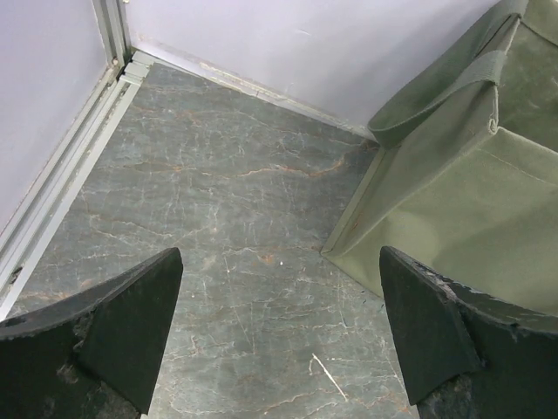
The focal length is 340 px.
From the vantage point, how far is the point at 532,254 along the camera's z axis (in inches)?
12.19

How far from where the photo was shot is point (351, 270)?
0.473 m

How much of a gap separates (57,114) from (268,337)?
15.96 inches

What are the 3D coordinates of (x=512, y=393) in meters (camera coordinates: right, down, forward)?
(0.043, 0.035, 0.063)

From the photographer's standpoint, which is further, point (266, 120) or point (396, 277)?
point (266, 120)

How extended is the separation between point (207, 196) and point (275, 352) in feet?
0.731

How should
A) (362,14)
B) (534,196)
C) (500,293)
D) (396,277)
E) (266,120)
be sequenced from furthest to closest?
1. (266,120)
2. (362,14)
3. (500,293)
4. (534,196)
5. (396,277)

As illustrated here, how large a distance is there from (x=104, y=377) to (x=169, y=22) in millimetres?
548

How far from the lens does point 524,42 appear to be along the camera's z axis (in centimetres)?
37.2

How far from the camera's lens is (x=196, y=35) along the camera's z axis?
517 millimetres

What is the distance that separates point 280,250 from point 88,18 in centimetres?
41.0

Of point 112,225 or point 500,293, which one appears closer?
point 500,293

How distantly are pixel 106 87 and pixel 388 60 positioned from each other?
0.422 m

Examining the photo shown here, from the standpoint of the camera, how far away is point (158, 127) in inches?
19.73

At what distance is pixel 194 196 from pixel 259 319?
18.7 cm

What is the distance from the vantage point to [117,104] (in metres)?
0.503

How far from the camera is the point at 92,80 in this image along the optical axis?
51.1cm

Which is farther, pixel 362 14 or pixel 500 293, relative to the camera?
pixel 362 14

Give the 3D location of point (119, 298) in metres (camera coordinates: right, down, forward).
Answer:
(-0.047, 0.025, 0.096)

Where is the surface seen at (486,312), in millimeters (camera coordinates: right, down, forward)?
(45, 23, 75)

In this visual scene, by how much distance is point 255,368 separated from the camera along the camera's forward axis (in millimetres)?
402

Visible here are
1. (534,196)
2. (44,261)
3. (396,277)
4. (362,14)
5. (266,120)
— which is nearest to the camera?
(396,277)

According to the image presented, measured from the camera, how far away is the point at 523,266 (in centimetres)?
32.3
